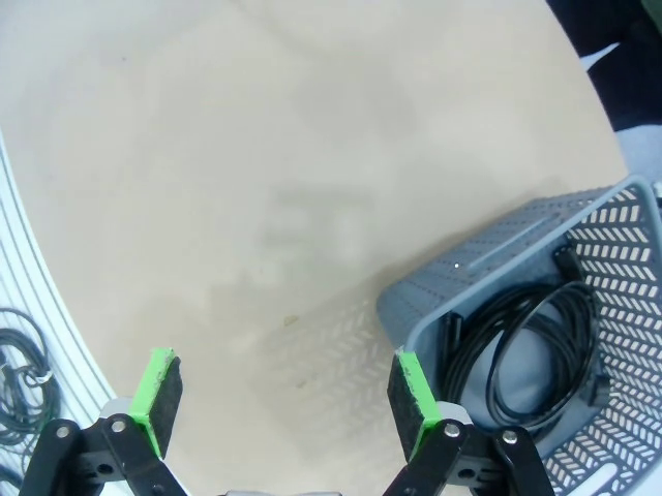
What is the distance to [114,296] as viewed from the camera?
0.970 ft

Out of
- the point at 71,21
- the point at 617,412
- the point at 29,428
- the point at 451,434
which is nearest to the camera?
the point at 451,434

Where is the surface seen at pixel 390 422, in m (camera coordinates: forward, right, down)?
(0.329, 0.056, 0.156)

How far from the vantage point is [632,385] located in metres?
0.29

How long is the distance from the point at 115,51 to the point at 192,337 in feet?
0.91

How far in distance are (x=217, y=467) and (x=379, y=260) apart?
254 millimetres

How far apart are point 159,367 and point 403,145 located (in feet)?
0.86

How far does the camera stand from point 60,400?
438mm

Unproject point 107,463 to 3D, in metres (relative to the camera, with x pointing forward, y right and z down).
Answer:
(0.078, -0.061, 0.056)

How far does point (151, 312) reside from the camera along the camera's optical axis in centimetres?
30.0

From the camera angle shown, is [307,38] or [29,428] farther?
[29,428]

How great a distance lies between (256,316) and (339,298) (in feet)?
0.24

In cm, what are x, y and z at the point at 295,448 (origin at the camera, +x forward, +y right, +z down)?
(32.3, -3.4, 18.1)

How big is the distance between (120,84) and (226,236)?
176 millimetres

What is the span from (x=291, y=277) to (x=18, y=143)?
0.32 m

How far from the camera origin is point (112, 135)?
28.3 cm

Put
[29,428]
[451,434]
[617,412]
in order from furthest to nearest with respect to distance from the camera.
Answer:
[29,428] > [617,412] > [451,434]

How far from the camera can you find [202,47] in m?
0.28

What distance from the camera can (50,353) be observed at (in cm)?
43.1

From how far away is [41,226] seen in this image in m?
0.28

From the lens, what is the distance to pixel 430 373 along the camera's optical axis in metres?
0.32

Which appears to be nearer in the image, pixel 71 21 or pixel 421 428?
pixel 421 428

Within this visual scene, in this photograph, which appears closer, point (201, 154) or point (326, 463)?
point (201, 154)
